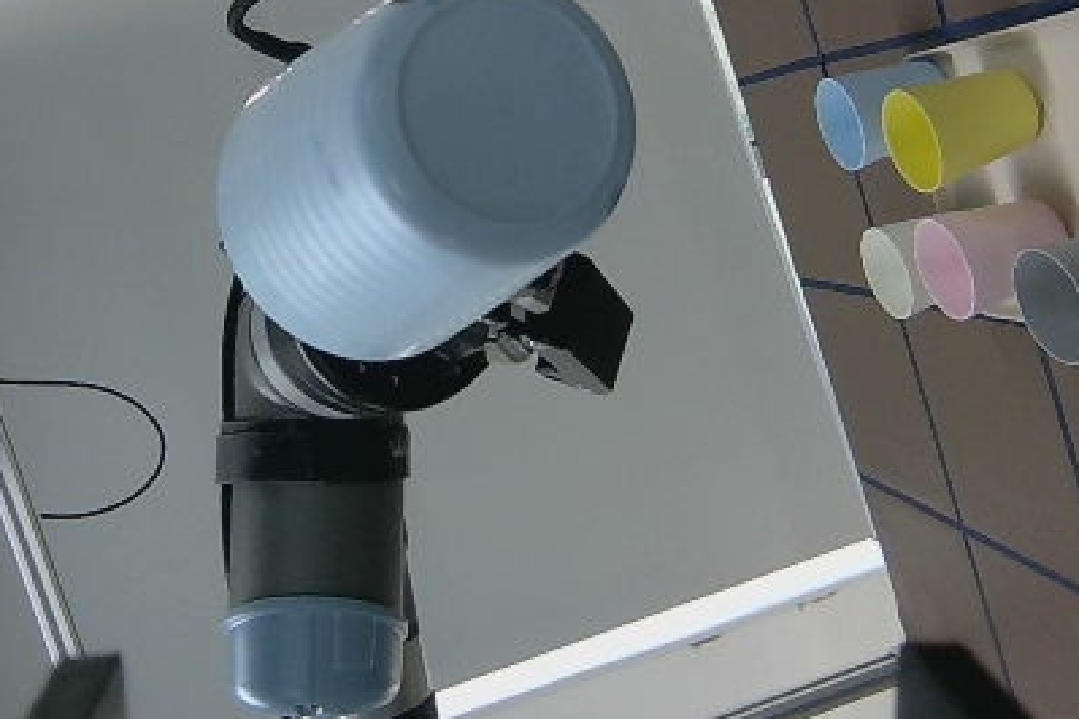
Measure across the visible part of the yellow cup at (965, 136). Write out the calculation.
Physical span ≈ 6.4 cm
Opposite edges: (953, 80), (973, 170)
Span in the image = sqrt((973 - 953)^2 + (170 - 80)^2) = 92 px
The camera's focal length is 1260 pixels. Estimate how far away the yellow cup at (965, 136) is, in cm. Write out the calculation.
Distance from the camera = focal length * physical span / span in the image = 1260 * 6.4 / 92 = 87.7 cm
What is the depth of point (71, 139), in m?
2.48
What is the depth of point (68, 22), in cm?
246.2
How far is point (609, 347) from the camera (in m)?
0.38
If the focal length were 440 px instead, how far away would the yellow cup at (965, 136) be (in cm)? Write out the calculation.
Distance from the camera = focal length * physical span / span in the image = 440 * 6.4 / 92 = 30.6 cm
